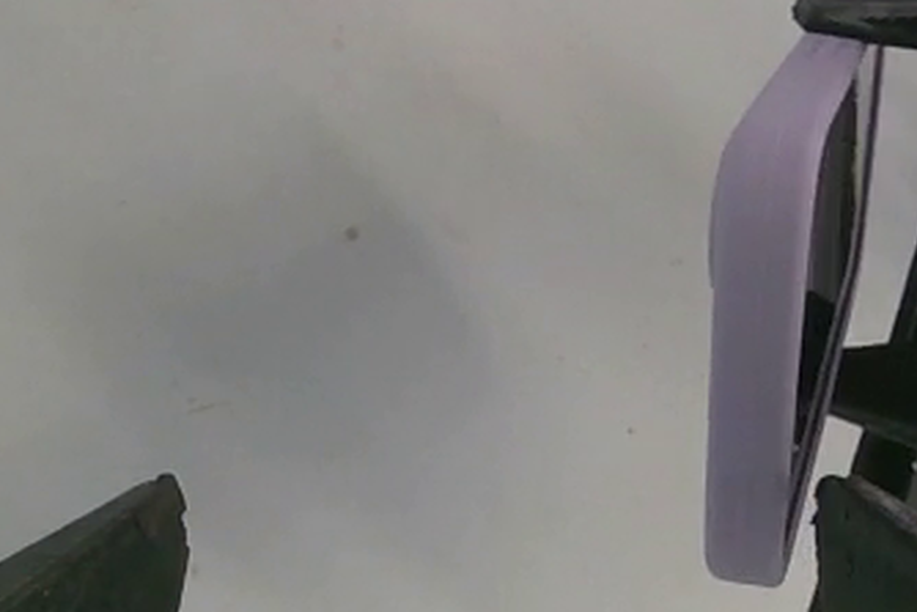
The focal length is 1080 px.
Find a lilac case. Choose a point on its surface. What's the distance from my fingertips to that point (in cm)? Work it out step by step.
Where the fingertips would meet: at (496, 512), depth ≈ 14.9 cm
Lilac case: at (794, 168), depth ≈ 13.8 cm
Forward = object depth − fingertip depth = 13.8 − 14.9 = -1.1 cm
Right of the fingertips ≈ 3.9 cm
Down from the fingertips ≈ -4.5 cm
Total distance = √(forward² + right² + down²) = √((-1.1)² + 3.9² + (-4.5)²) = 6.1 cm
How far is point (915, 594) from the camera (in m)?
0.11
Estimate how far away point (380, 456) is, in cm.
30.4
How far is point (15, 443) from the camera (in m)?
0.24
